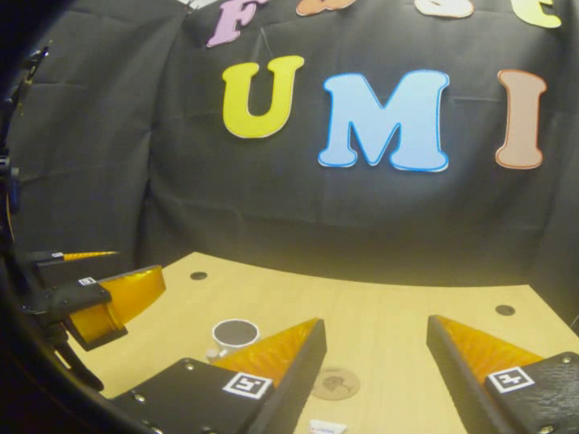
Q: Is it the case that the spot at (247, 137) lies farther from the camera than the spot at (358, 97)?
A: Yes.
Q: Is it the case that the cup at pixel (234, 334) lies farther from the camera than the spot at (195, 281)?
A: No.
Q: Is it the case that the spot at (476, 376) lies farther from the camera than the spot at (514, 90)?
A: No.
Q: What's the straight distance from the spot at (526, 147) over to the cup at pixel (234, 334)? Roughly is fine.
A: 80 centimetres.
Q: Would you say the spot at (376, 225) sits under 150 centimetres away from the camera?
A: Yes.
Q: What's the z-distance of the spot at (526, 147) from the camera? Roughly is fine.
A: 42 centimetres.
